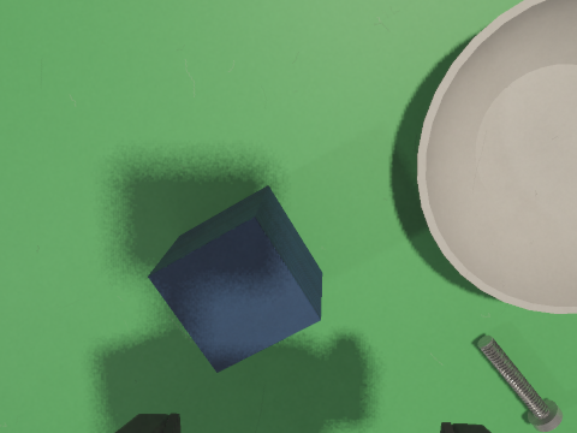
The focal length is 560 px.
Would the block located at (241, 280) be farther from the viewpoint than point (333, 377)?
no
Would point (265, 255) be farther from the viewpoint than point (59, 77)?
no
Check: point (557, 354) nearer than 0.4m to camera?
yes
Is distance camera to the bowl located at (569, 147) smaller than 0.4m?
yes
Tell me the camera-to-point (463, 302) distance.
about 0.253m
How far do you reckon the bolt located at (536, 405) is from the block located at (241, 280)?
about 0.155m
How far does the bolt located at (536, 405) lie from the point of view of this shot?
about 0.253m
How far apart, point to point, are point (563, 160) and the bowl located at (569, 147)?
about 0.006m
